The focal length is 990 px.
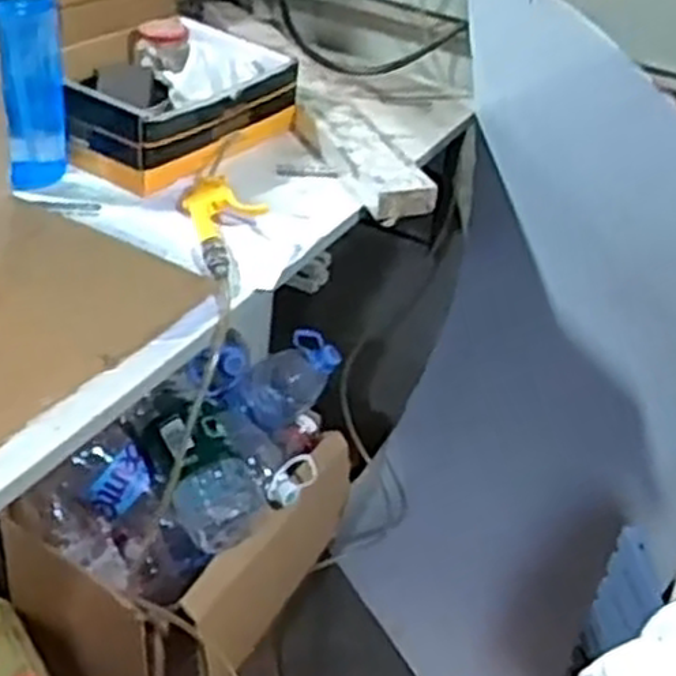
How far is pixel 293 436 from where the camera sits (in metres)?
1.494

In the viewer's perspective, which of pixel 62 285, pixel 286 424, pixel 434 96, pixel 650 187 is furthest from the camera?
pixel 434 96

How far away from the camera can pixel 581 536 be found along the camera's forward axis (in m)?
1.642

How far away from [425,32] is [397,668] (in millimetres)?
1073

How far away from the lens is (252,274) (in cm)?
110.2

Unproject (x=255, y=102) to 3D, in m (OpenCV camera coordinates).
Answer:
(-0.112, -0.320, 1.369)

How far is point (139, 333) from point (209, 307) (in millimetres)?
81

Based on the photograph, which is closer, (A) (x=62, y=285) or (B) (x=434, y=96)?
(A) (x=62, y=285)

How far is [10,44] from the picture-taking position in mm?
1132

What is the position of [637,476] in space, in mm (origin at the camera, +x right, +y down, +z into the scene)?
(466, 216, 1524)

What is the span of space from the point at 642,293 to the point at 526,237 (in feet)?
0.930

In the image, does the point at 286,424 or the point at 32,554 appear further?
the point at 286,424

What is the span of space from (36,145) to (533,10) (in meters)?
0.639

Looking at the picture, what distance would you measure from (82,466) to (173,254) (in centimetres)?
35.9

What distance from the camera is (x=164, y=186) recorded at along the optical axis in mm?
1235

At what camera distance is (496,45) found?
4.711 ft

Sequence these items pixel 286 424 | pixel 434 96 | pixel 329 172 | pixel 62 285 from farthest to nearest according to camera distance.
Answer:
pixel 434 96 → pixel 286 424 → pixel 329 172 → pixel 62 285

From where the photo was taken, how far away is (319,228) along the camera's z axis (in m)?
1.208

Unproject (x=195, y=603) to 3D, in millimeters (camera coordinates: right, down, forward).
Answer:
(-179, 333, 1221)

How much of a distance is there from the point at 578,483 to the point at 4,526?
916mm

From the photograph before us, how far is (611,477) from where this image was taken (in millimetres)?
1578

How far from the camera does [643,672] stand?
25.71 inches

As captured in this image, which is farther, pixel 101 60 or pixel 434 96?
pixel 434 96
